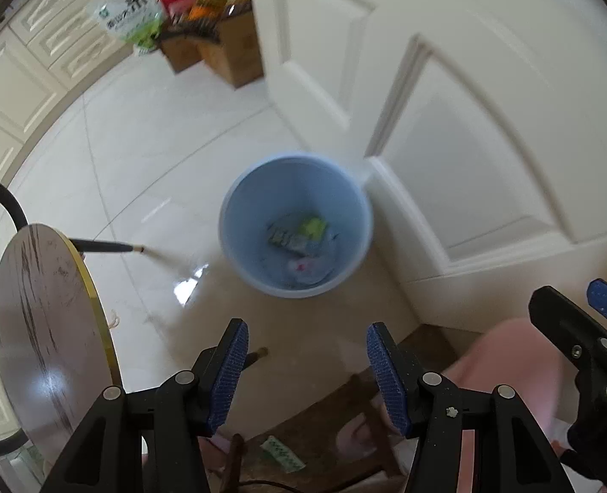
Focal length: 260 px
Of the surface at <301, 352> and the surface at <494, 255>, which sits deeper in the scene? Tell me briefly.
It would be the surface at <301, 352>.
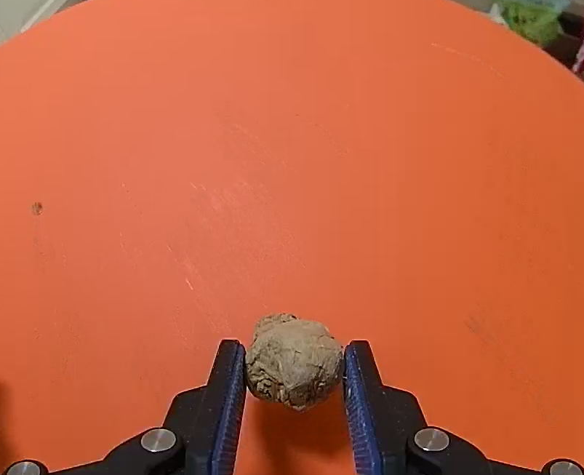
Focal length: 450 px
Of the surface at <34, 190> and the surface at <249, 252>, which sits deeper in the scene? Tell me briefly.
It would be the surface at <34, 190>.
